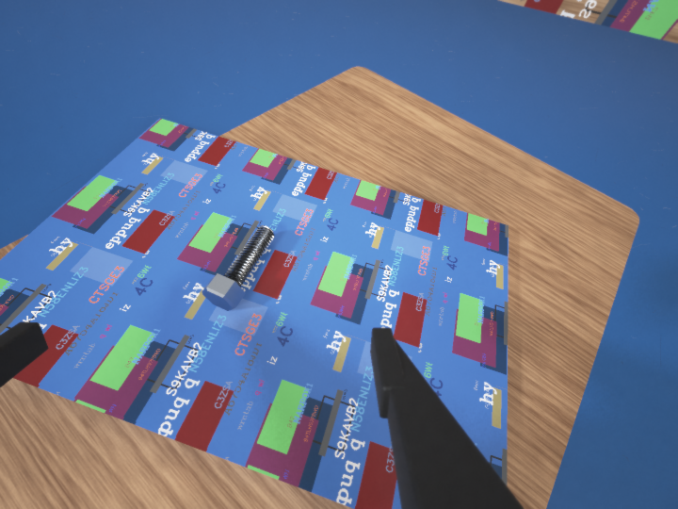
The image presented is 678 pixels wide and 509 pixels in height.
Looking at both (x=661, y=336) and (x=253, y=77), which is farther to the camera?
(x=253, y=77)

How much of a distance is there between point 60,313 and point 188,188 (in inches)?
3.47

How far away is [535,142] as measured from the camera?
29.0cm

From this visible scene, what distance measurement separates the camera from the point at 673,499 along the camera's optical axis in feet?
0.48

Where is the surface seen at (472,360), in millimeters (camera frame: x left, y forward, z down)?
(-63, 158, 50)

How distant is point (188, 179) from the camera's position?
20.0 cm

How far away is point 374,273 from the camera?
0.18m

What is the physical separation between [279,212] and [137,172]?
0.289ft

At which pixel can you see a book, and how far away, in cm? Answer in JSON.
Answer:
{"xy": [292, 319], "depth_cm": 15.9}

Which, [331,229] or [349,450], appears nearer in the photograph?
[349,450]

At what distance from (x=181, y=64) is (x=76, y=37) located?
0.323 ft

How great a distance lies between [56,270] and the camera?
158 millimetres

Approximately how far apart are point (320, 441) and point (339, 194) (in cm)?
13.5

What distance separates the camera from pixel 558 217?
0.24 metres

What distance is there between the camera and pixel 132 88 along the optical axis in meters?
0.26

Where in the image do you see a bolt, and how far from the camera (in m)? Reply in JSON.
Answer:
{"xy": [230, 284], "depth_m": 0.148}

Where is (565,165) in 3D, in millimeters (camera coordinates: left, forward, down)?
(-188, 277, -74)

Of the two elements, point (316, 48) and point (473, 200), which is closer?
point (473, 200)

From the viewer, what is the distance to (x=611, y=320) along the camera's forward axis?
0.641 ft
